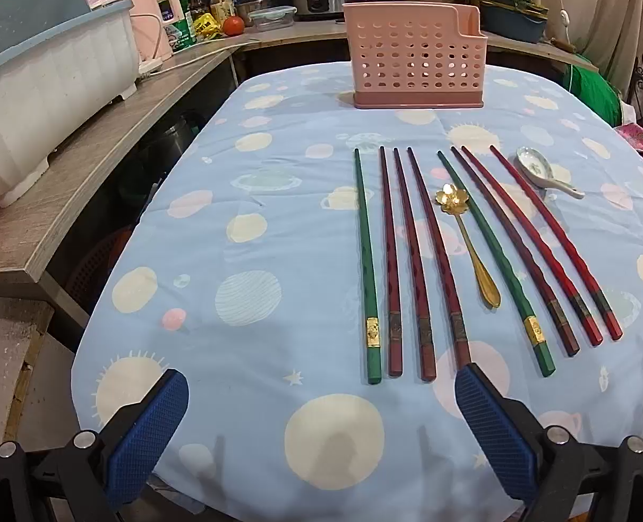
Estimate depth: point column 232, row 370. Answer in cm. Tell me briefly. Relative to the camera, point column 232, row 370 sits at a depth of 18.6 cm.
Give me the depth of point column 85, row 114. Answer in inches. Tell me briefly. The distance from the camera to point column 85, row 114 is 14.0 in.
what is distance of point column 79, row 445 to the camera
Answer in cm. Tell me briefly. Point column 79, row 445 sits 5.8 cm from the camera.
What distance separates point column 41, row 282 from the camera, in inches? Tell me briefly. Measured from the camera, point column 41, row 282 is 9.3 in away.
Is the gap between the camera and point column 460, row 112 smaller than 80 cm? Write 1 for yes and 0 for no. 1
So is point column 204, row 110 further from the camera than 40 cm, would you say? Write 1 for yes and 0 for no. 1
